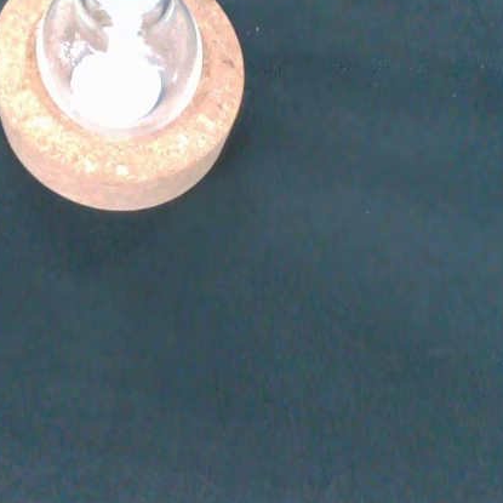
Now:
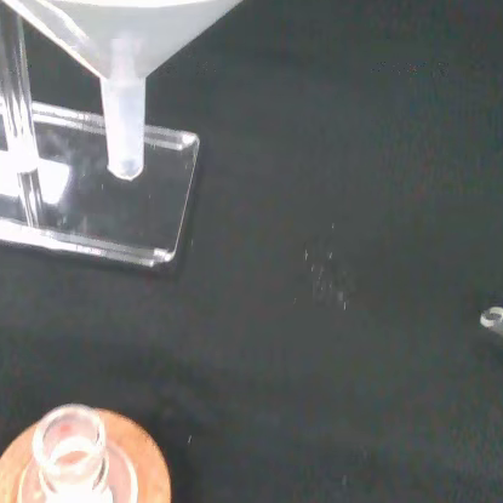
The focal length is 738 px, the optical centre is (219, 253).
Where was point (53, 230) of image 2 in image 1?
out of view
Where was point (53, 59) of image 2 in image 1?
out of view
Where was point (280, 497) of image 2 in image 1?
[371, 110]
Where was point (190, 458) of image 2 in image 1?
[258, 54]
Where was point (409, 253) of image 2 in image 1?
out of view
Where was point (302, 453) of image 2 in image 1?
[402, 61]
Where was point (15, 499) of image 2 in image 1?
[31, 57]
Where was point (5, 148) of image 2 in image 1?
out of view
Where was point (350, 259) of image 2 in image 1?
out of view
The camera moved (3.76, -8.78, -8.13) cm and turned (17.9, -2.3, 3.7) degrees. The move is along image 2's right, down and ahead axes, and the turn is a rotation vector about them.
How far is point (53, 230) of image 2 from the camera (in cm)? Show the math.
Match in image 1: out of view, so can't triangulate
Depth: about 42.8 cm
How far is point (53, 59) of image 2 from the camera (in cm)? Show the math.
Match in image 1: out of view, so can't triangulate
Depth: about 50.4 cm
